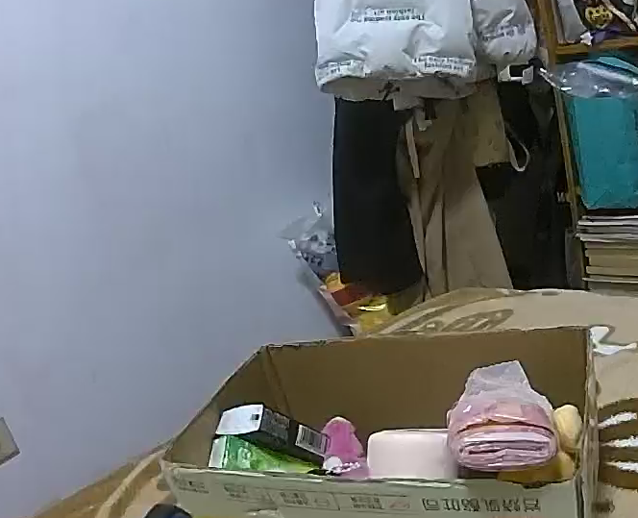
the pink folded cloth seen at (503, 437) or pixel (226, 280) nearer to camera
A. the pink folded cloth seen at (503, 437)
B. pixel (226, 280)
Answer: A
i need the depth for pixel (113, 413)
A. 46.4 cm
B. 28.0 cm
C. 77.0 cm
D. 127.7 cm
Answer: D
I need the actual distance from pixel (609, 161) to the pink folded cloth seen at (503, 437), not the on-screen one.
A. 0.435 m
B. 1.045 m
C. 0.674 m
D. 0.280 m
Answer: B
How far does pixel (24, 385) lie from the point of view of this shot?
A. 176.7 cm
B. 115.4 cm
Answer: B
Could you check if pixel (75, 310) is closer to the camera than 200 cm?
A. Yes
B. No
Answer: A
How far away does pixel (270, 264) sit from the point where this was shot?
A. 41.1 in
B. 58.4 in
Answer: B
